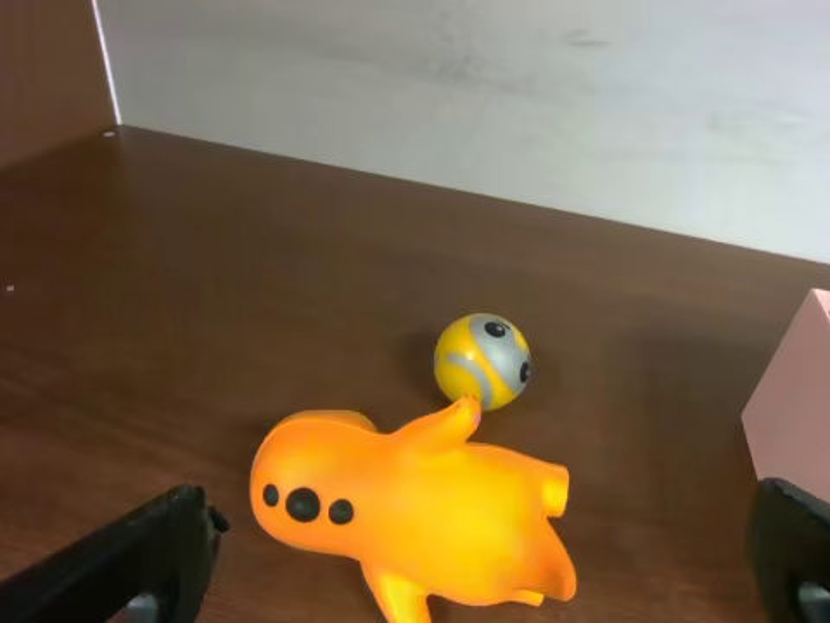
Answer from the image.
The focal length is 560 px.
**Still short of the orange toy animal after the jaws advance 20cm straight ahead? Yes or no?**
no

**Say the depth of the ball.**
I'd say 30.6cm.

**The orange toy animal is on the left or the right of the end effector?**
Confirmed: left.

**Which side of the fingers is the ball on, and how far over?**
0.3cm to the left, approximately.

